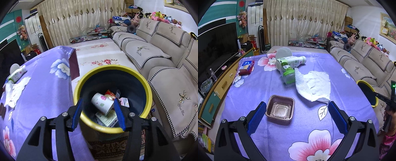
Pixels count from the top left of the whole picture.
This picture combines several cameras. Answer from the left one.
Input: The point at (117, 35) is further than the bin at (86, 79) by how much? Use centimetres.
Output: About 118.4 cm
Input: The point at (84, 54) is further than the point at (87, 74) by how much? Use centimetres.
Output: About 117.7 cm
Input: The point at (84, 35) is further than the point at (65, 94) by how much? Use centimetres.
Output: About 213.1 cm
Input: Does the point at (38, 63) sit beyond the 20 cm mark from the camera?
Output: Yes
